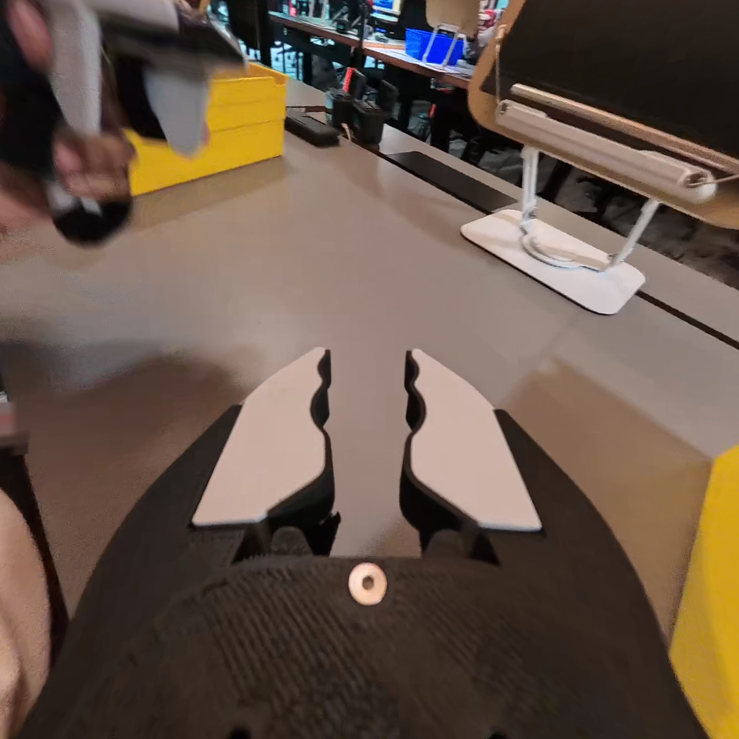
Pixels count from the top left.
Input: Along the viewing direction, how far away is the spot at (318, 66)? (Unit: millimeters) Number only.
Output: 2815
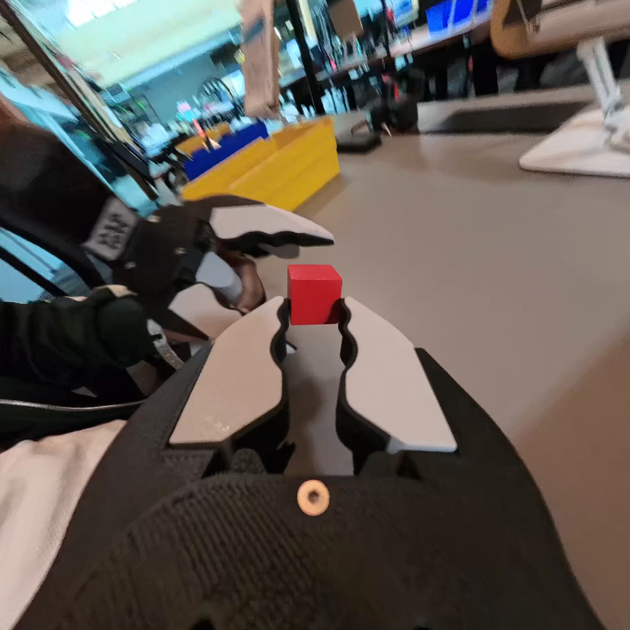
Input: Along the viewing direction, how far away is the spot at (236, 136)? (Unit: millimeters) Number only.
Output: 779
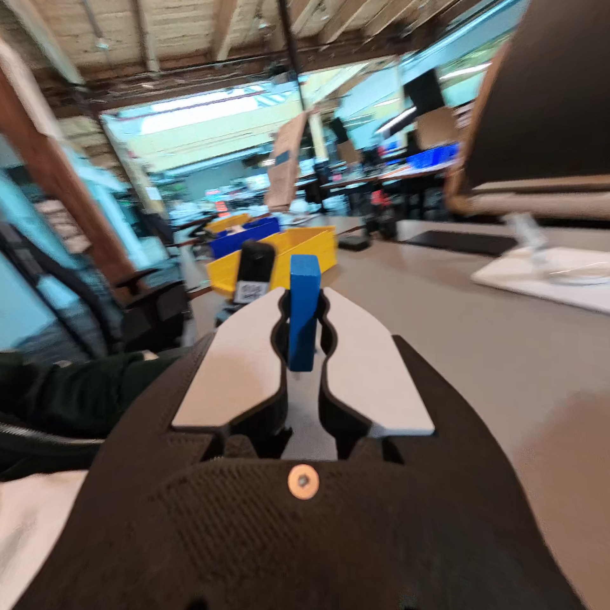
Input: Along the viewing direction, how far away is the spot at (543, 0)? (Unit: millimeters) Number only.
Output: 332
